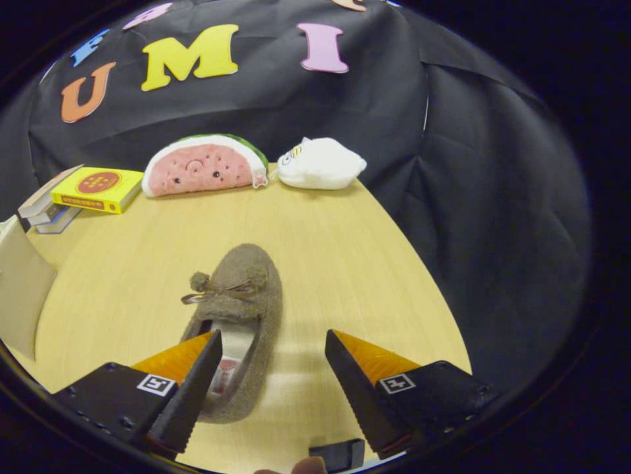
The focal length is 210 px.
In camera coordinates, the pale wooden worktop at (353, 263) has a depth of 32.8 centimeters.
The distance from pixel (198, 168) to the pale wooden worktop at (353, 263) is 39.0 centimeters.
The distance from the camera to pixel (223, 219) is 38.6 centimeters.
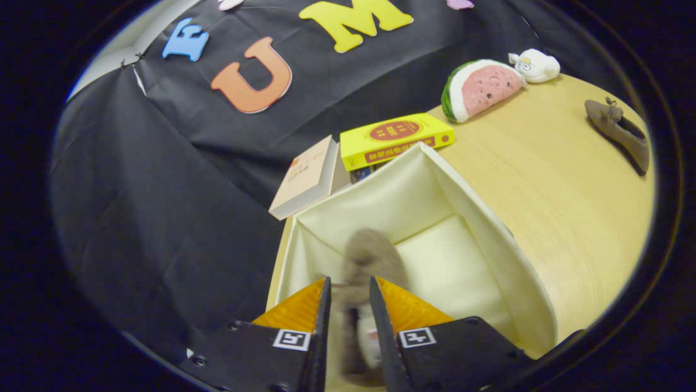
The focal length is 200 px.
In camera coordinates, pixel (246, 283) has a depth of 77.5 centimeters.
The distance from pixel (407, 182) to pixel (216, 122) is 88.7 centimeters.
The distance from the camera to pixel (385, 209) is 25.5 centimeters.
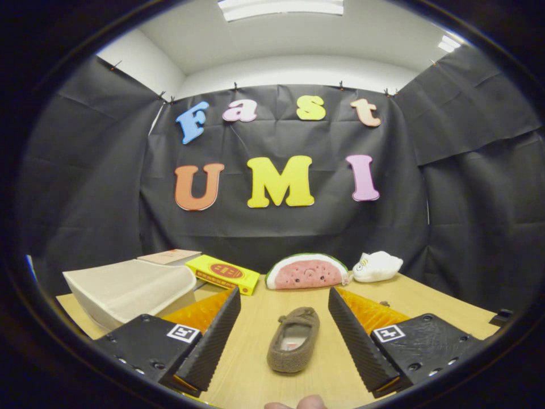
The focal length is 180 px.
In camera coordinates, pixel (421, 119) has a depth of 75.5 centimeters.
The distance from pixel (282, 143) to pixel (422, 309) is 109.8 centimeters.
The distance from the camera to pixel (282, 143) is 101.9 centimeters.
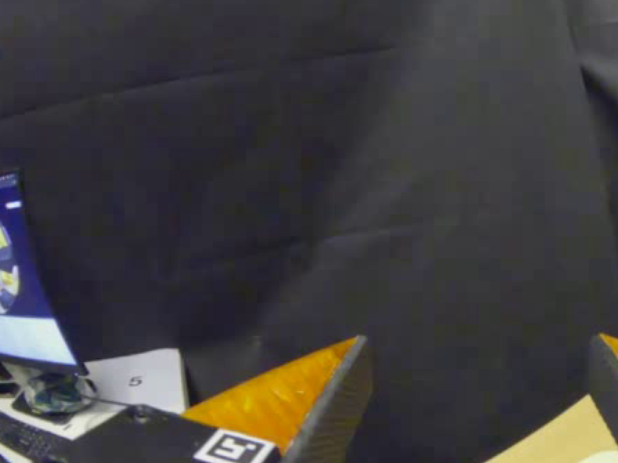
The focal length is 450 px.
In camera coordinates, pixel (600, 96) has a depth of 77.4 centimeters.
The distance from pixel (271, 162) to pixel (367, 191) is 18.8 centimeters.
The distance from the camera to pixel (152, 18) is 70.3 centimeters.
